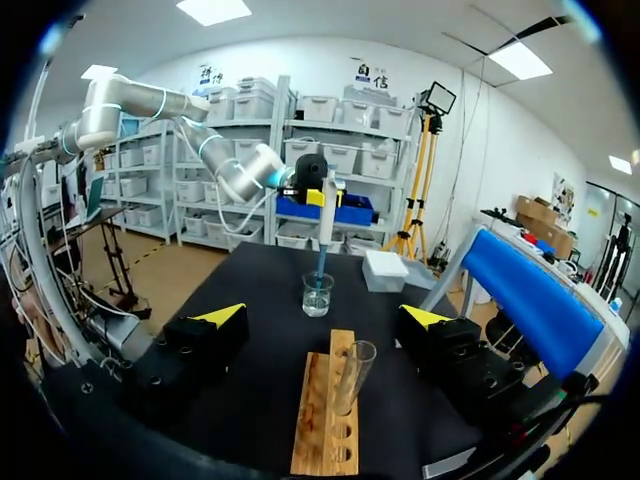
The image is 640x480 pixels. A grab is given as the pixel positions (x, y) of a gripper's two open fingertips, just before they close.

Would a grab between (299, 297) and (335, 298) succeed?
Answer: Yes

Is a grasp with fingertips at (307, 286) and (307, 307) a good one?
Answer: Yes

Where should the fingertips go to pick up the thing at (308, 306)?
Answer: [[298, 296], [334, 301]]

